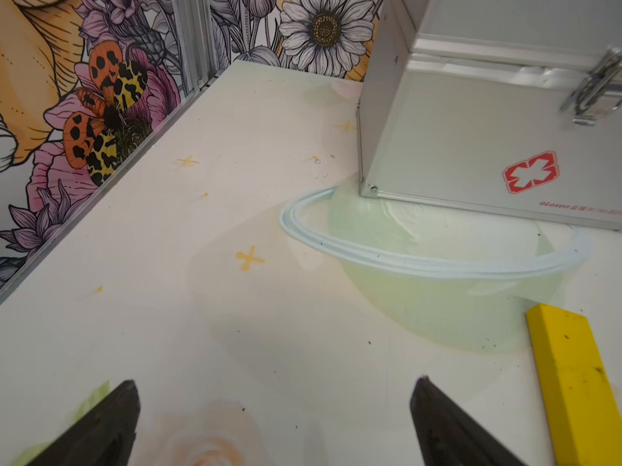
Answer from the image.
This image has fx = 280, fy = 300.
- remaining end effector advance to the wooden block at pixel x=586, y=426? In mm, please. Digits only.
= 28
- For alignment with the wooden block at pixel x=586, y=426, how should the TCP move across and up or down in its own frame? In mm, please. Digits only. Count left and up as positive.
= [-165, -63]
